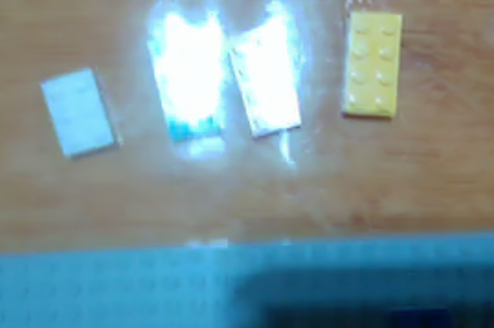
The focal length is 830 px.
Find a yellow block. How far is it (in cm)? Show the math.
Pixel: (375, 28)
Opposite edges: (368, 114), (375, 13)
Size in the image = √((375 - 368)² + (114 - 13)²) = 101 px
Physical size ≈ 3.2 cm
Distance from the camera = focal length × physical size / size in the image = 830 × 3.2 / 101 = 26.3 cm
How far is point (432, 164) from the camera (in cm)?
27.2
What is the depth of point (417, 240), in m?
0.27
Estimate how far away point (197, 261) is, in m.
0.27
